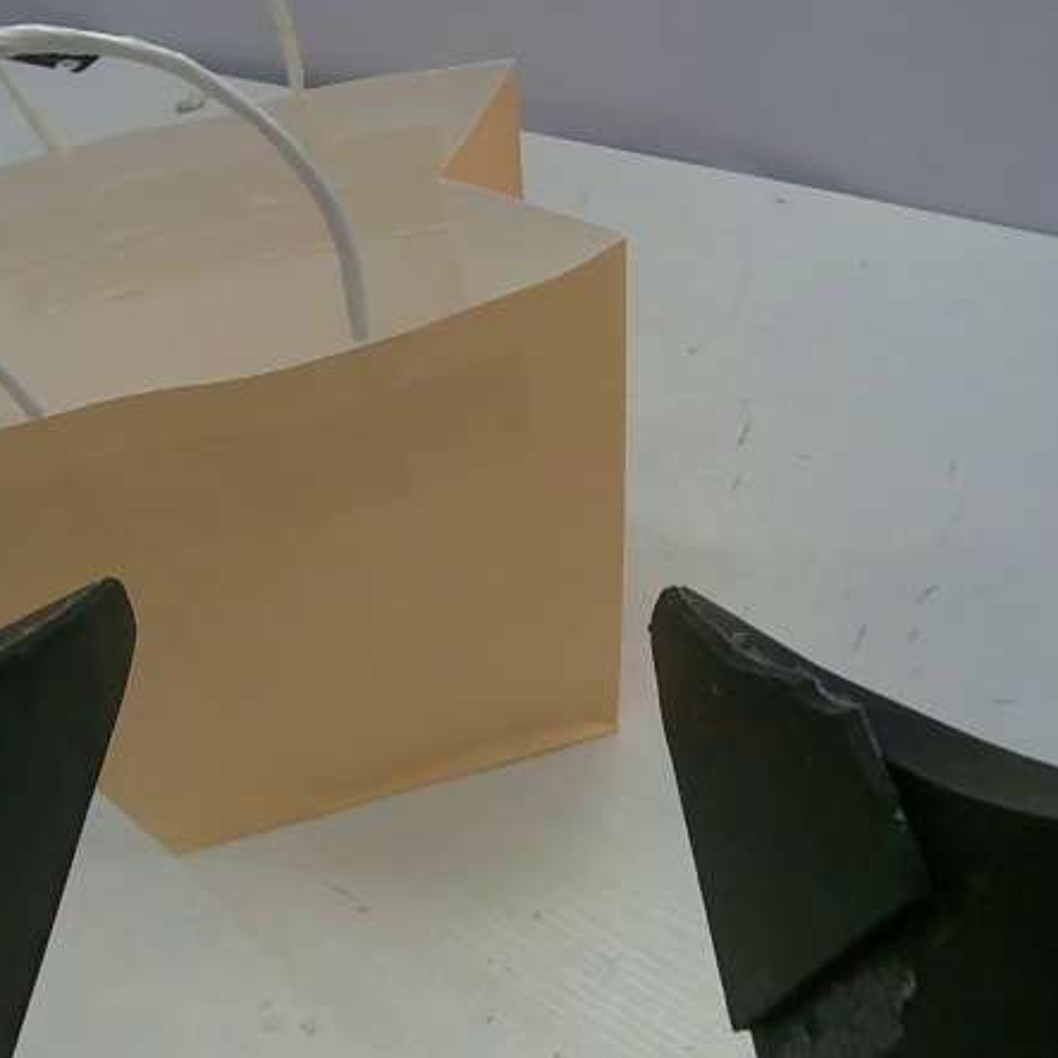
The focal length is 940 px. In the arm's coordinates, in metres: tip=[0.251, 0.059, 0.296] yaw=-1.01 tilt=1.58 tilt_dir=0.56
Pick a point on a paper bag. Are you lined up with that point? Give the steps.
Paper bag: pixel (359, 538)
Where the gripper would land if it went straight down: (509, 1000)
Offset right in the picture ≈ -0.027 m
Offset up in the picture ≈ 0.083 m
Picture right, in the arm's axes = (cos(yaw), sin(yaw)) = (cos(-1.01), sin(-1.01)) = (0.532, -0.847)
Picture up, in the arm's axes = (-sin(yaw), cos(yaw)) = (0.847, 0.532)
Move = offset right × picture right + offset up × picture up = -0.027 × (0.532, -0.847) + 0.083 × (0.847, 0.532) = (0.056, 0.067) m
Goal = tip + move = (0.251, 0.059) + (0.056, 0.067) = (0.307, 0.126) m
Length of the move = √(0.056² + 0.067²) = 0.087 m
Lined up (within 0.02 m)? 0.087 ≥ 0.02, so no
